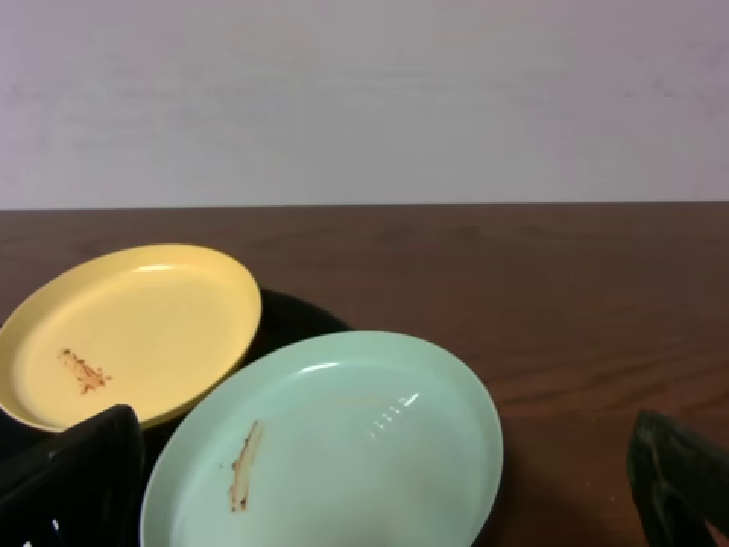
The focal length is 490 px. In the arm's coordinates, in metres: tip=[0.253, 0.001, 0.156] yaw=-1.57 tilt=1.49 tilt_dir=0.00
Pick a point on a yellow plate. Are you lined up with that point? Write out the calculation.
Yellow plate: pixel (123, 331)
Spot straight below the gripper: below the image
Error right in the image ≈ -0.213 m
Error up in the image ≈ 0.251 m
Image right, in the arm's axes = (cos(yaw), sin(yaw)) = (cos(-1.57), sin(-1.57)) = (0.001, -1.000)
Image up, in the arm's axes = (-sin(yaw), cos(yaw)) = (1.000, 0.001)
Move = error right × image right + error up × image up = -0.213 × (0.001, -1.000) + 0.251 × (1.000, 0.001) = (0.251, 0.213) m
Target = tip + move = (0.253, 0.001) + (0.251, 0.213) = (0.504, 0.214) m
Length of the move = √(0.251² + 0.213²) = 0.329 m
Lined up (within 0.02 m)? 0.329 ≥ 0.02, so no
